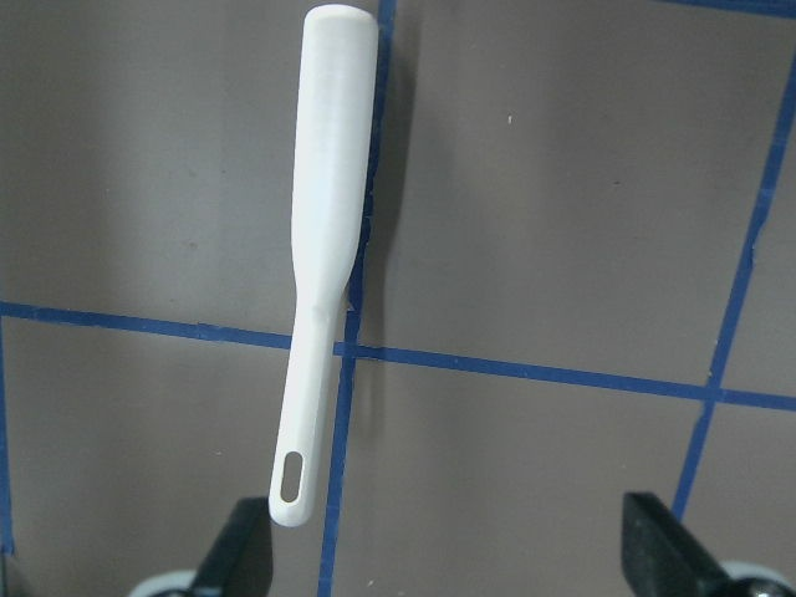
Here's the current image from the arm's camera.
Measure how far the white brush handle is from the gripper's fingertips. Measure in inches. Roughly 9.1 in
